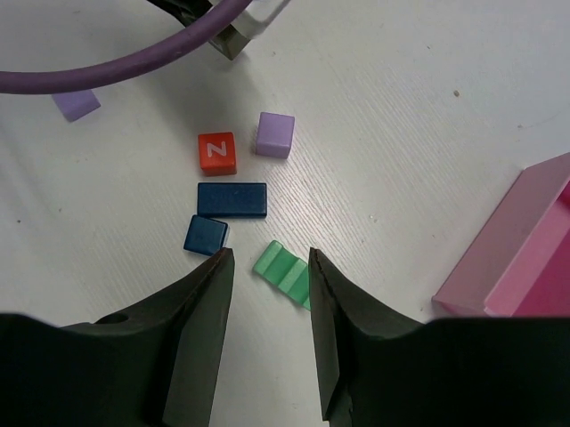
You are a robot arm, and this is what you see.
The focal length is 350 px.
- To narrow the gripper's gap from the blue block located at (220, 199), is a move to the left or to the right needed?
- left
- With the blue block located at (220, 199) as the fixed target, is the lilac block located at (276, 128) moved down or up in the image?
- down
